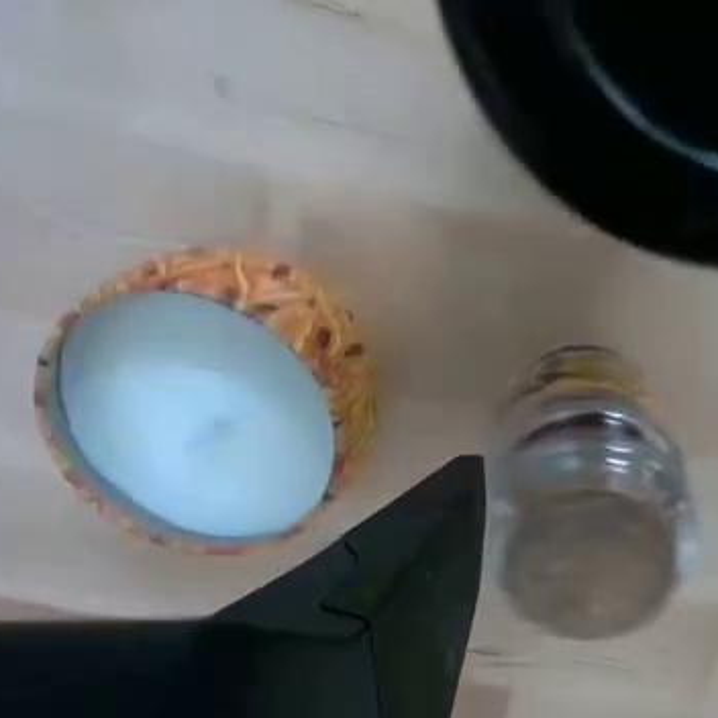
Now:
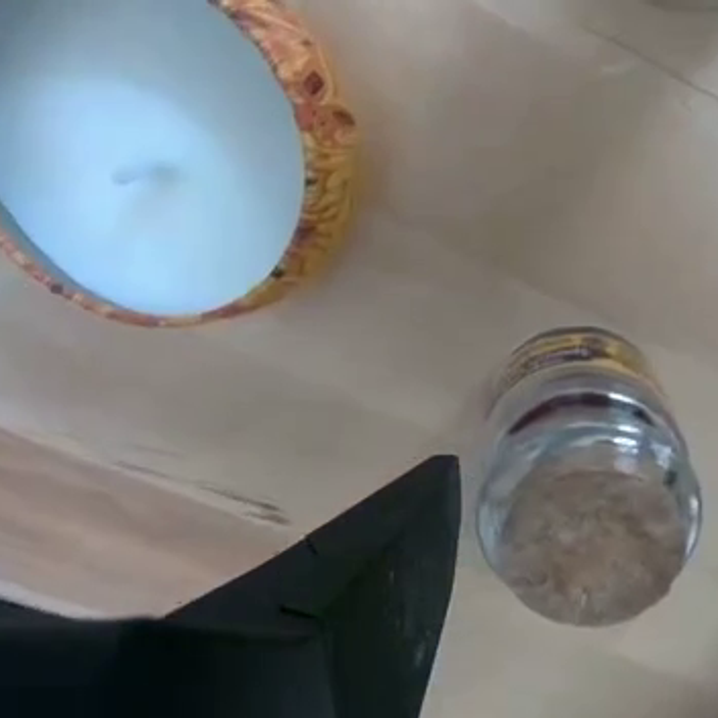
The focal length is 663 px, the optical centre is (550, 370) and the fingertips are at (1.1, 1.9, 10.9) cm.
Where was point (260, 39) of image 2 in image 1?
[274, 326]
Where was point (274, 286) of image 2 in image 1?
[325, 505]
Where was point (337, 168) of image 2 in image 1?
[357, 397]
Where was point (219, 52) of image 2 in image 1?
[246, 339]
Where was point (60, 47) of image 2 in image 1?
[125, 357]
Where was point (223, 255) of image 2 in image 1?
[280, 482]
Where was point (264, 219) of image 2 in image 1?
[306, 456]
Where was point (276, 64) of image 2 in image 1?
[291, 342]
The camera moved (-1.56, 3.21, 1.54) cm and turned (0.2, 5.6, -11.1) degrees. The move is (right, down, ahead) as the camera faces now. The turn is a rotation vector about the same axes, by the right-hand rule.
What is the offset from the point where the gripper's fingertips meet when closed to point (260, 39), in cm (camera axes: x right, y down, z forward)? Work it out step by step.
Match in image 1: (274, 326)
Lens distortion: small
Corrected for the turn = (274, 326) rotated by (-0.2, -5.6, 11.1) degrees = (209, 265)
Parallax in y = 265 - 39 = 226 px
Pixels from centre = 265 - 370 = -105 px
Depth = (focal length * move down - pixels from centre * move ahead) / parallax = (663 * 3.21 - (-105) * 1.54) / 226 = (2128.23 - (-161.7)) / 226 = 2289.93 / 226 = 10.1 cm
Right of the camera = (x - centre x) * depth / focal length = (260 - 550) * 10.1 / 663 = -4.4 cm
Down from the camera = (y - centre y) * depth / focal length = (39 - 370) * 10.1 / 663 = -5.0 cm
From the fingertips = (right, down, depth) - fingertips = (-4.4, -5.0, 10.1) - (1.1, 1.9, 10.9) = (-5.5, -6.9, -0.8) cm
If I closed now, would that point be between the fingertips? no
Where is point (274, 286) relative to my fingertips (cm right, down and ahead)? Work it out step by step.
Match in image 1: (325, 505)
Lens distortion: small
Corrected for the turn = (325, 505) rotated by (-0.2, -5.6, 11.1) degrees = (227, 459)
Parallax in y = 459 - 286 = 173 px
Pixels from centre = 459 - 370 = 89 px
Depth = (focal length * move down - pixels from centre * move ahead) / parallax = (663 * 3.21 - 89 * 1.54) / 173 = (2128.23 - 137.06) / 173 = 1991.17 / 173 = 11.5 cm
Right of the camera = (x - centre x) * depth / focal length = (274 - 550) * 11.5 / 663 = -4.8 cm
Down from the camera = (y - centre y) * depth / focal length = (286 - 370) * 11.5 / 663 = -1.5 cm
From the fingertips = (right, down, depth) - fingertips = (-4.8, -1.5, 11.5) - (1.1, 1.9, 10.9) = (-5.9, -3.4, 0.6) cm
If I closed now, would that point be between the fingertips? no
